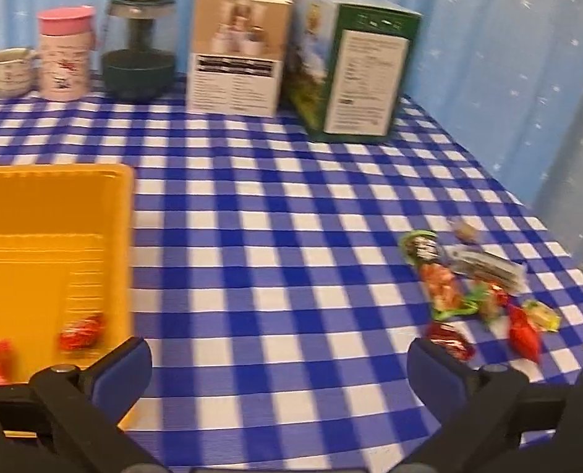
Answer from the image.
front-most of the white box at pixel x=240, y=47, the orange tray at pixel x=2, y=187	The orange tray
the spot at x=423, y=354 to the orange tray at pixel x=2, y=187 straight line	16.3in
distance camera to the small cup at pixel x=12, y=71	23.8in
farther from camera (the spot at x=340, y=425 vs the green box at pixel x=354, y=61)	The green box at pixel x=354, y=61
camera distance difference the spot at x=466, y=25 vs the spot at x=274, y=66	8.3in
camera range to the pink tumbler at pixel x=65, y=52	24.0in
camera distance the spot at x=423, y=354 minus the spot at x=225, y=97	-21.6in
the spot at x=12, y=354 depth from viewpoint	11.9in
